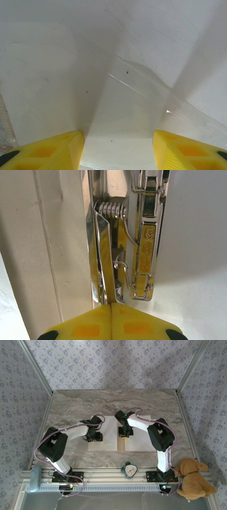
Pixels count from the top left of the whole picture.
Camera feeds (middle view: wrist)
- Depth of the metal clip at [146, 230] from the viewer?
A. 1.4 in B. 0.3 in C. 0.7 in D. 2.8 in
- D.
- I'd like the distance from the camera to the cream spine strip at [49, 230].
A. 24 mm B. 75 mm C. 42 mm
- B.
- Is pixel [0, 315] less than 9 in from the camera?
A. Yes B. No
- A.
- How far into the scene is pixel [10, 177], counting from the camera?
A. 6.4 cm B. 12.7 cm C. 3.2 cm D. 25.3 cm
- A.
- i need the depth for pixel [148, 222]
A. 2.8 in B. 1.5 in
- A.
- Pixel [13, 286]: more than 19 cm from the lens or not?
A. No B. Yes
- A.
